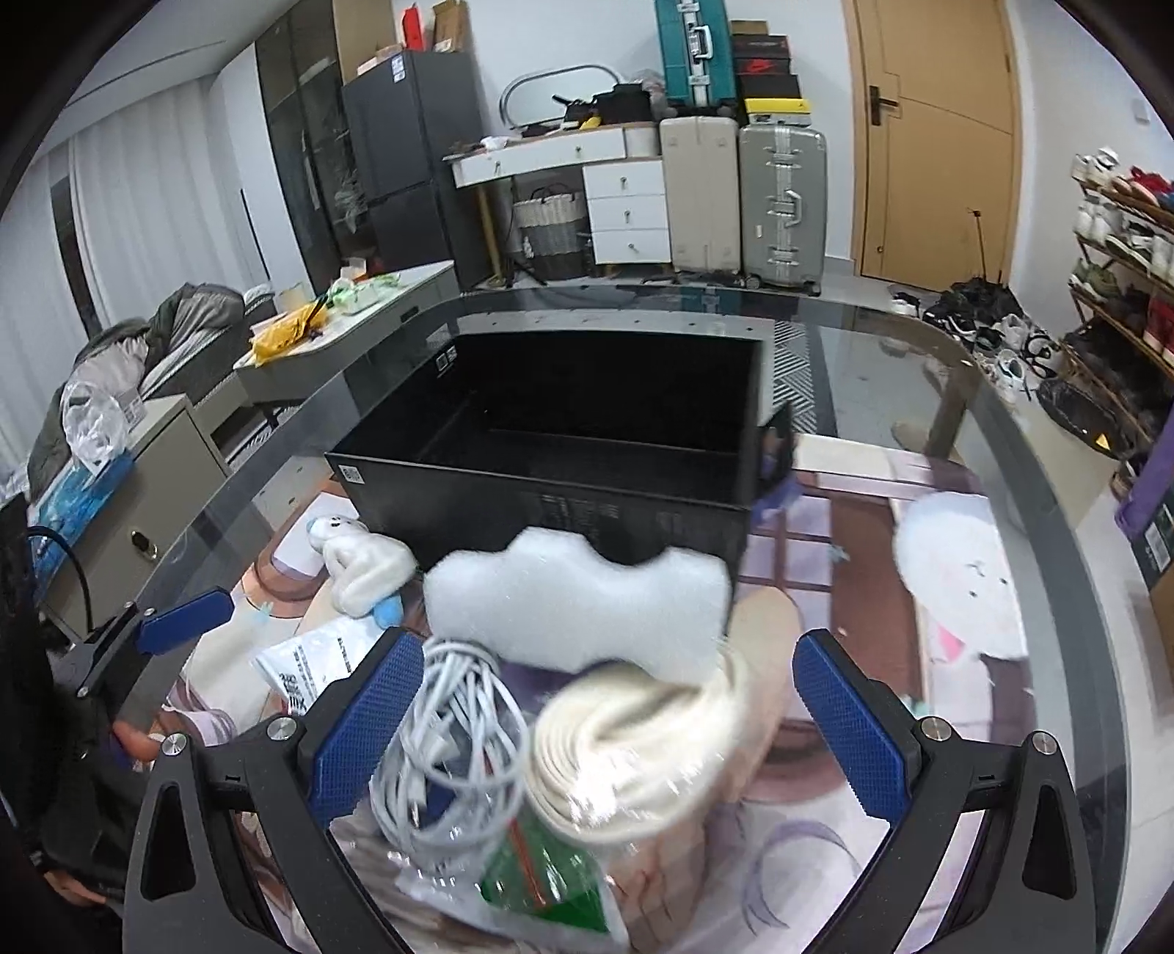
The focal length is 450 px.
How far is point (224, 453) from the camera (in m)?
1.284
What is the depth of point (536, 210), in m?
1.733
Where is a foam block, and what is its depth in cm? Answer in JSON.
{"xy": [548, 604], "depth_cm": 12.7}
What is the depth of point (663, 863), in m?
0.114
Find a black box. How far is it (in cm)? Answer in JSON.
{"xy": [621, 439], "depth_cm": 26.3}
